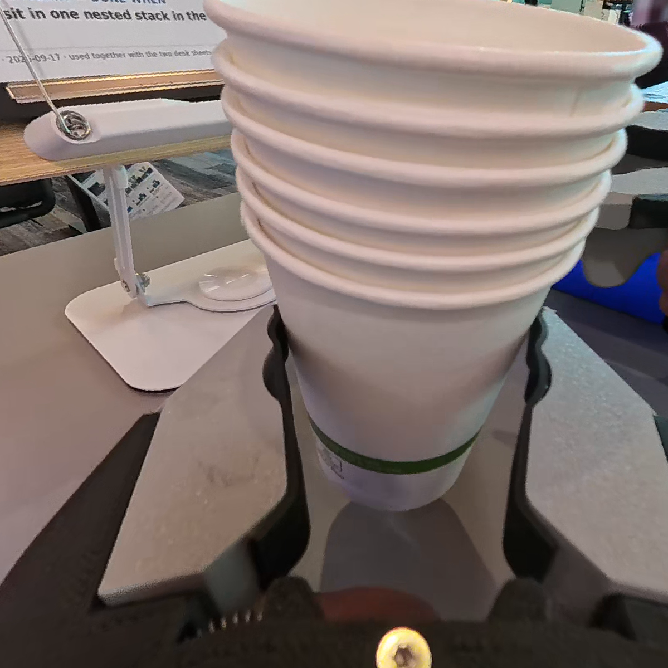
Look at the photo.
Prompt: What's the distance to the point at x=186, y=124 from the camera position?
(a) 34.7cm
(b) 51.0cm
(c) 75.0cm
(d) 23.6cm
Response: d

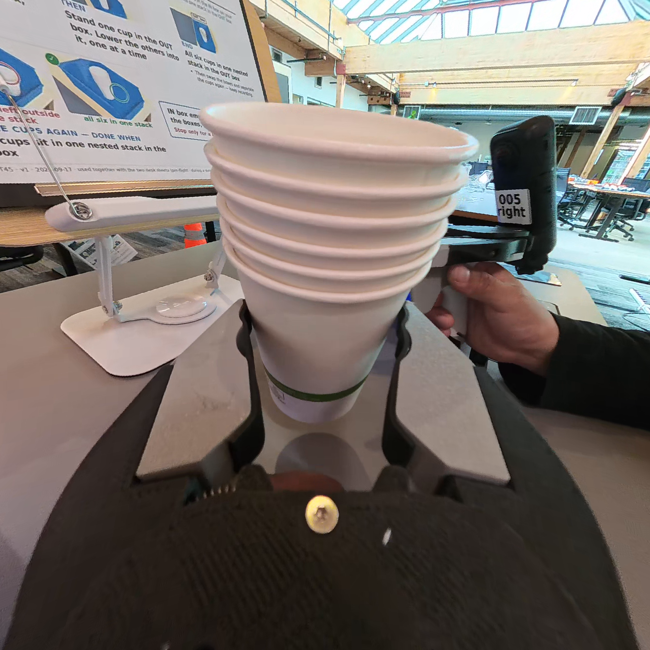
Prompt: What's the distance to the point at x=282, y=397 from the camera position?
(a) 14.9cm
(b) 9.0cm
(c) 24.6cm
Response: a

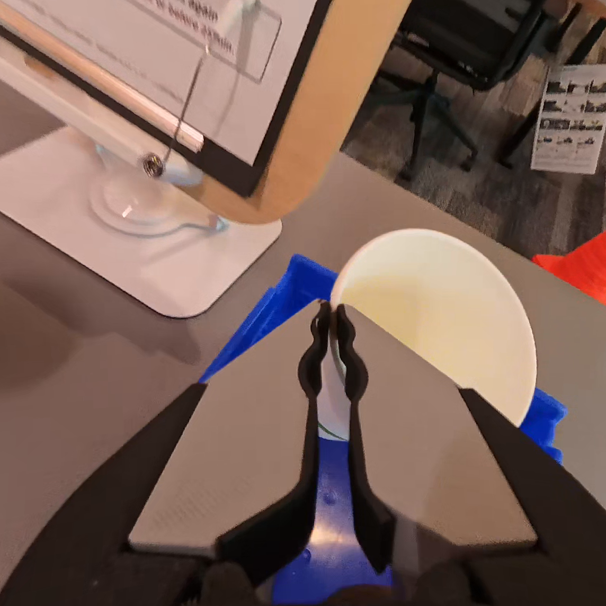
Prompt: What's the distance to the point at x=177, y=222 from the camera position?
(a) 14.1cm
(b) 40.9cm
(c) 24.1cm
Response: b

